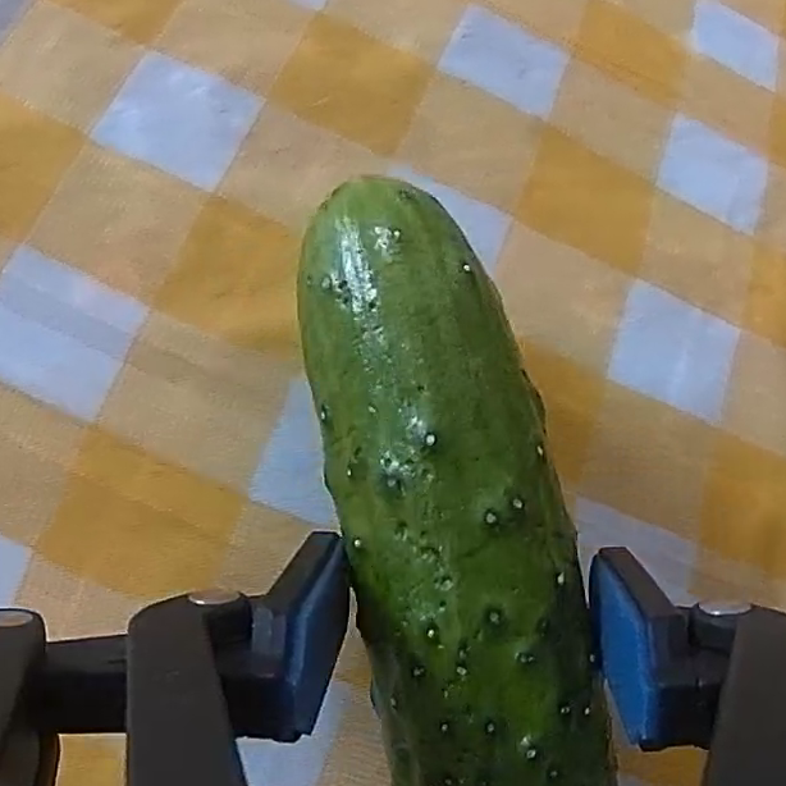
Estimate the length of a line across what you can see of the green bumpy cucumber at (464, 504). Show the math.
Real size ≈ 3.4 cm
Edges: (340, 531), (561, 485)
Size in the image = √((561 - 340)² + (531 - 485)²) = 226 px
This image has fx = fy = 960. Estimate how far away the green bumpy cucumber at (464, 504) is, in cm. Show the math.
Distance = focal length · real size / size in the image = 960 · 3.4 / 226 = 14.4 cm
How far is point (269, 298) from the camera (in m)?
0.193
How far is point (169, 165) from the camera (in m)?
0.196
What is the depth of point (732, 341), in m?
0.231
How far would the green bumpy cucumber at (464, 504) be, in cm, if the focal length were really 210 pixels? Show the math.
Distance = focal length · real size / size in the image = 210 · 3.4 / 226 = 3.2 cm
